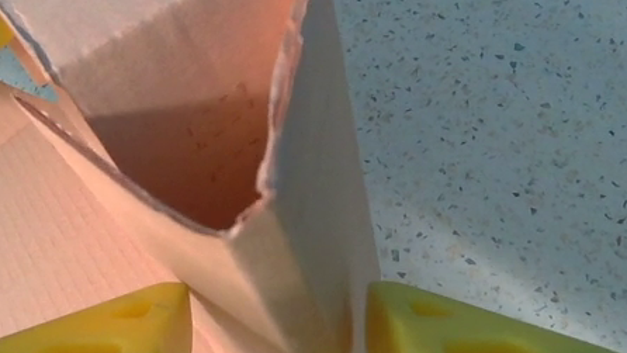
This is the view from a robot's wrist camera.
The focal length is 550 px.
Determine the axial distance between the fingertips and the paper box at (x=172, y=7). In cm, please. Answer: Around 1.1 cm to go.
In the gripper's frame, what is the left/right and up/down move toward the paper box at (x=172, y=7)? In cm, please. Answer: The alignment correction needed for the paper box at (x=172, y=7) in the gripper's frame is 1.6 cm to the left and 4.9 cm up.
